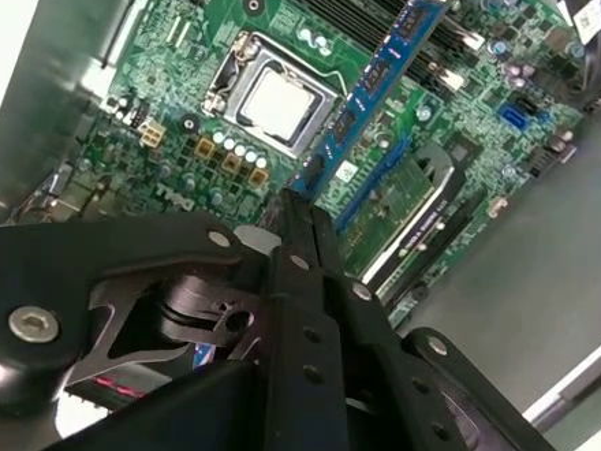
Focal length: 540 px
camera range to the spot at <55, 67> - 0.212m
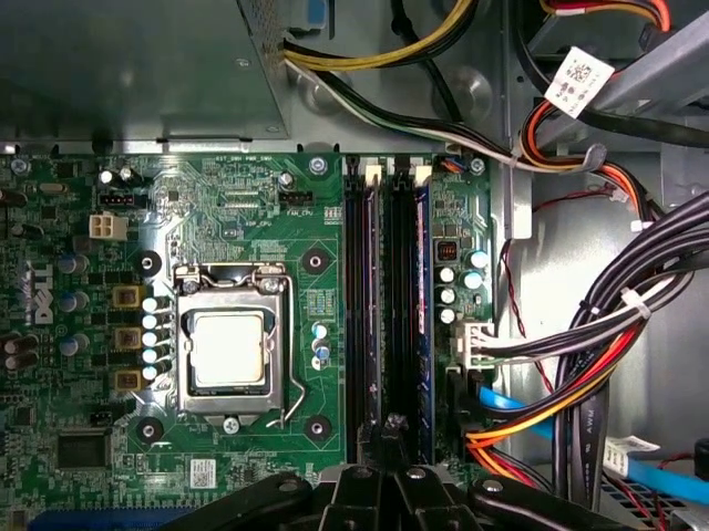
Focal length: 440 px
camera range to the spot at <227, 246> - 0.198m
